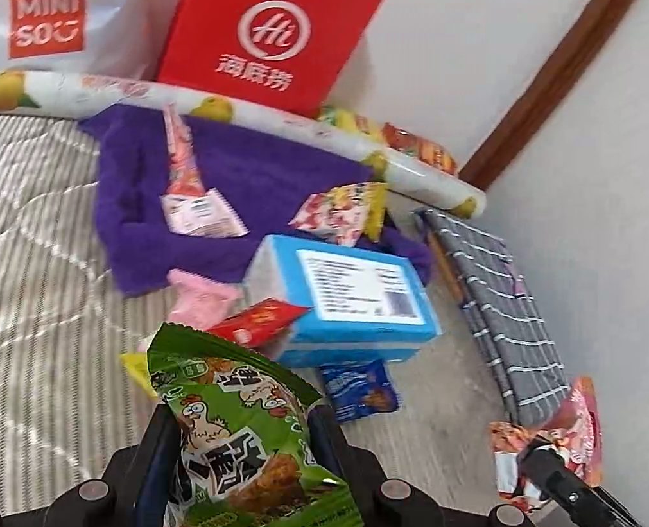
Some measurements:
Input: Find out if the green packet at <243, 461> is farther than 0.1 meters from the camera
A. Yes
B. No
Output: B
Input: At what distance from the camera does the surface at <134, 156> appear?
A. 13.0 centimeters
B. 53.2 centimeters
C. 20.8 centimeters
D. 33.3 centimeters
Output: D
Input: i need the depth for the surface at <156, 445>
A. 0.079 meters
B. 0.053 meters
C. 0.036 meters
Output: A
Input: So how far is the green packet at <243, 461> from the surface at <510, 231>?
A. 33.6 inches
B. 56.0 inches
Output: A
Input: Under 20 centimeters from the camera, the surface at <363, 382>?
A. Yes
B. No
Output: B
